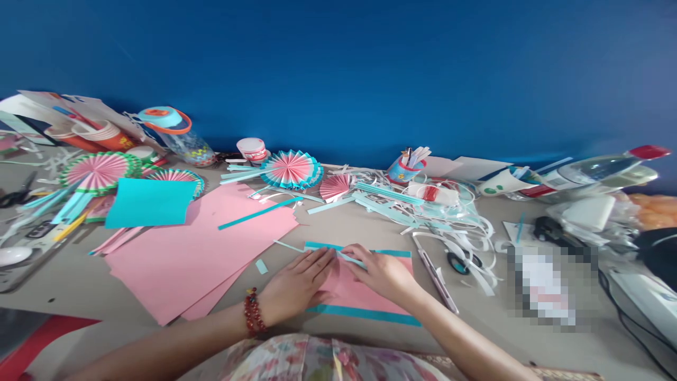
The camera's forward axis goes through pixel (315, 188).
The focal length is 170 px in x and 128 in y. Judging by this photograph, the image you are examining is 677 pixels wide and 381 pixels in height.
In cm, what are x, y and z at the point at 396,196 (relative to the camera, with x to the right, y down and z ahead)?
(20.7, 2.7, 42.1)

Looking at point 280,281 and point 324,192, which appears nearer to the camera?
point 280,281

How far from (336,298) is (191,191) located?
43.6 cm

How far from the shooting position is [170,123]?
13.47 inches

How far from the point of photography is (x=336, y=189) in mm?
436

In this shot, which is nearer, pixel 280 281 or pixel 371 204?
pixel 280 281

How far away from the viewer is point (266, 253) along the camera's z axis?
0.342 metres

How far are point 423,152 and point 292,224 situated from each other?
37.8 centimetres

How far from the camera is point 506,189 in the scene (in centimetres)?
42.3

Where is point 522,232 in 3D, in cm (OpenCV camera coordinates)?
(51.6, 14.6, 41.2)

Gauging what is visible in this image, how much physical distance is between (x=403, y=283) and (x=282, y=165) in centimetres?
37.6

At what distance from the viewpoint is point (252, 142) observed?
0.408 m

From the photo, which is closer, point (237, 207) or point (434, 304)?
point (434, 304)

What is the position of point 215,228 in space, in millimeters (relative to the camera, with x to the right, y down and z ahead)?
(-221, 116, 364)

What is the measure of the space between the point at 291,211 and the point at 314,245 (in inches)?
4.49

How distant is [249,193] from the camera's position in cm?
42.4

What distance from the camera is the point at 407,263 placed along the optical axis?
1.010 feet

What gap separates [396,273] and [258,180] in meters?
0.406

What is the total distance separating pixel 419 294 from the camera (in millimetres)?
238

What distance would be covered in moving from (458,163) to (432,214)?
176 mm

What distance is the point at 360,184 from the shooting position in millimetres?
447
